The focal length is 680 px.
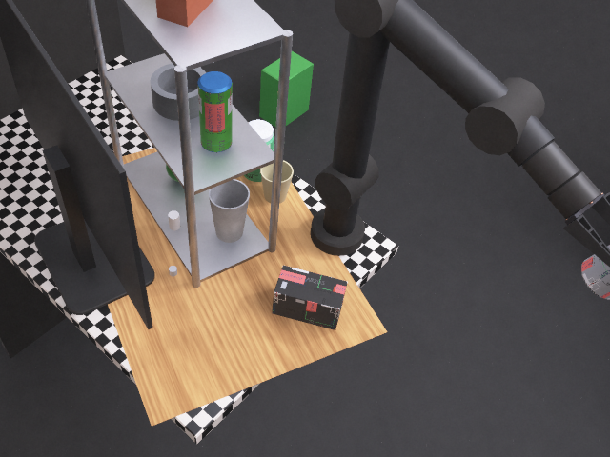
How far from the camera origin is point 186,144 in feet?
3.221

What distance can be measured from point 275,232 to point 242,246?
3.23 inches

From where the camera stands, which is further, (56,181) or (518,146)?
(56,181)

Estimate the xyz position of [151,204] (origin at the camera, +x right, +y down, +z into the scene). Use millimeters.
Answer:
(-315, -50, 1376)

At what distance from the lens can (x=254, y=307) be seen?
1249 millimetres

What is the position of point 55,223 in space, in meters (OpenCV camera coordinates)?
(-0.498, -0.010, 1.335)

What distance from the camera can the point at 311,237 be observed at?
135.6 centimetres

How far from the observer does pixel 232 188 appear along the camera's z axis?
129.7 centimetres

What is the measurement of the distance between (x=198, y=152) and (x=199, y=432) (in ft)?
1.509

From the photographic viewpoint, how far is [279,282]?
3.946ft

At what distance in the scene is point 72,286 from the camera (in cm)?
123.3

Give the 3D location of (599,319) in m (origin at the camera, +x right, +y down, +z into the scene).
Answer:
(0.983, 0.304, 2.314)

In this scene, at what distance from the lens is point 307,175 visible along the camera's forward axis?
8.632ft

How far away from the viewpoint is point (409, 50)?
967 mm

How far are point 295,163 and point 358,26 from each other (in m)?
1.715

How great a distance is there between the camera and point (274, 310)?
123.3cm

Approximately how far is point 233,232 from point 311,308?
0.226 meters

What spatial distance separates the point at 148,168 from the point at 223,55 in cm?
57.9

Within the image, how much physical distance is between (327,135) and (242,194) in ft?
5.046
